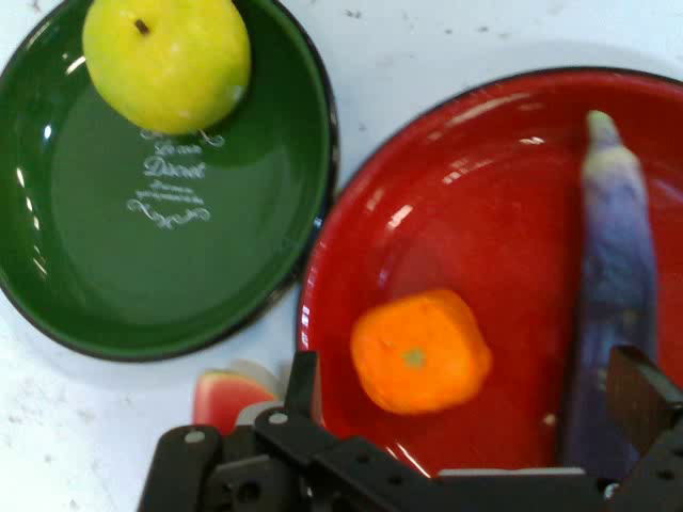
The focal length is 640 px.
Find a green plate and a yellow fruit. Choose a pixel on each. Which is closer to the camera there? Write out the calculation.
Green plate: pixel (64, 268), depth ≈ 39.1 cm
Yellow fruit: pixel (165, 59), depth ≈ 31.7 cm
Compare the depths: 31.7 < 39.1
Closer: yellow fruit
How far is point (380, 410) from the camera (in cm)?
33.6
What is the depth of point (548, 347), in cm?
31.9
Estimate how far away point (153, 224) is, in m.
0.381
